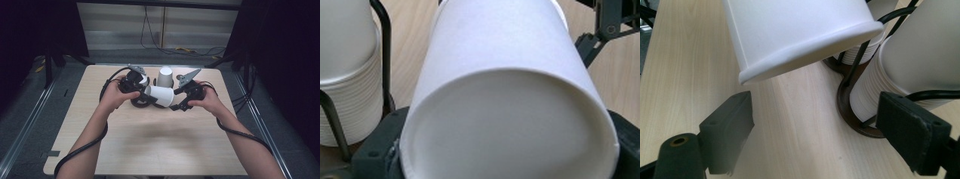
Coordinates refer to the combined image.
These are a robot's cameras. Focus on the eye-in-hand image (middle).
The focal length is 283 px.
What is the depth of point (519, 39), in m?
0.073
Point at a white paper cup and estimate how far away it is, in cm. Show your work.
Location: (503, 108)
Opposite edges: (401, 152), (585, 68)
Size in pixels = sqrt((585 - 401)**2 + (152 - 68)**2) = 202 px
Real size ~ 5.3 cm
Distance = focal length * real size / size in pixels = 283 * 5.3 / 202 = 7.4 cm
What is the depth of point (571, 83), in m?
0.064
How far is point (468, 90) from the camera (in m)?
0.068
